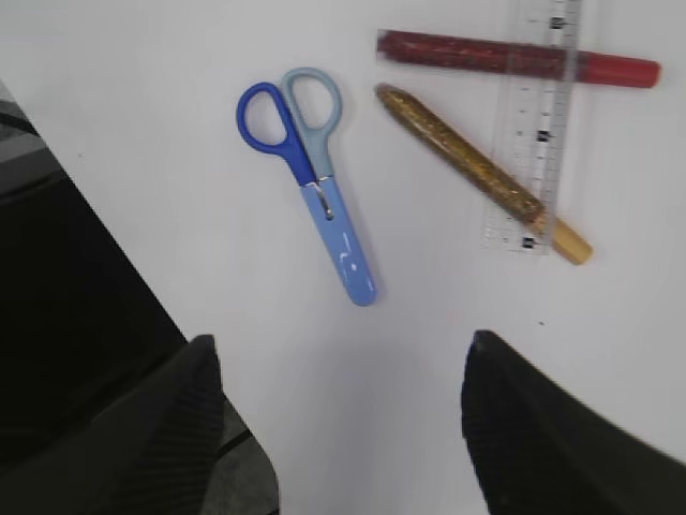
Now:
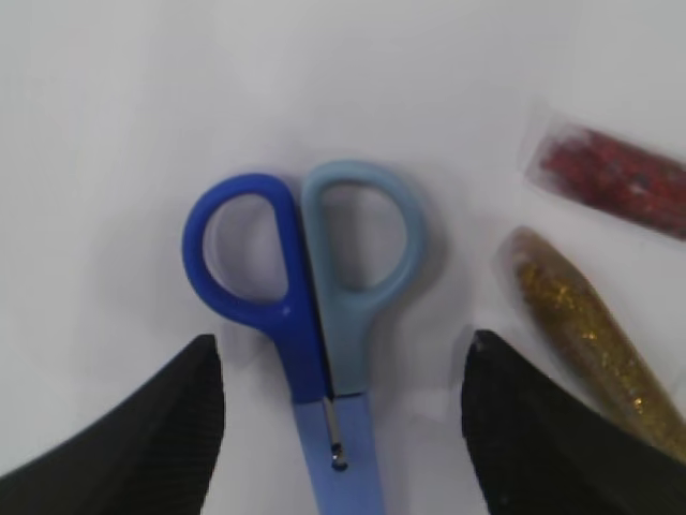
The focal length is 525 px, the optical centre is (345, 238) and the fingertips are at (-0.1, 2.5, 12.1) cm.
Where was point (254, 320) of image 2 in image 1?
[274, 151]
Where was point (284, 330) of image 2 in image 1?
[288, 154]
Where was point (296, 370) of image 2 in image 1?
[297, 167]
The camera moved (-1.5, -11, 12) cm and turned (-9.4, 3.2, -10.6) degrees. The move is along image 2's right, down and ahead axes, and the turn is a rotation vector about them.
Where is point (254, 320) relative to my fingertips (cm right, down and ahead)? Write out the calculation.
Match in image 1: (274, 151)
Lens distortion: small
Without the rotation = (274, 151) rotated by (9.4, -3.2, 10.6) degrees = (267, 43)
Shift in y = 43 - 320 = -277 px
Pixels from centre = 43 - 238 = -195 px
Depth = (focal length * move down - pixels from centre * move ahead) / shift = (525 * (-11) - (-195) * 12) / (-277) = (-5775 - (-2340)) / (-277) = -3435 / (-277) = 12.4 cm
Right of the camera = (x - centre x) * depth / focal length = (254 - 345) * 12.4 / 525 = -2.1 cm
Down from the camera = (y - centre y) * depth / focal length = (320 - 238) * 12.4 / 525 = 1.9 cm
Offset = (right, down, depth) - fingertips = (-2.1, 1.9, 12.4) - (-0.1, 2.5, 12.1) = (-2.0, -0.6, 0.3) cm
Between the fingers? maybe
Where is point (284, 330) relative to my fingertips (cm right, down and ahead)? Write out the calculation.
Match in image 1: (288, 154)
Lens distortion: small
Without the rotation = (288, 154) rotated by (9.4, -3.2, 10.6) degrees = (281, 49)
Shift in y = 49 - 330 = -281 px
Pixels from centre = 49 - 238 = -189 px
Depth = (focal length * move down - pixels from centre * move ahead) / shift = (525 * (-11) - (-189) * 12) / (-281) = (-5775 - (-2268)) / (-281) = -3507 / (-281) = 12.5 cm
Right of the camera = (x - centre x) * depth / focal length = (284 - 345) * 12.5 / 525 = -1.5 cm
Down from the camera = (y - centre y) * depth / focal length = (330 - 238) * 12.5 / 525 = 2.2 cm
Offset = (right, down, depth) - fingertips = (-1.5, 2.2, 12.5) - (-0.1, 2.5, 12.1) = (-1.4, -0.3, 0.4) cm
Between the fingers? maybe
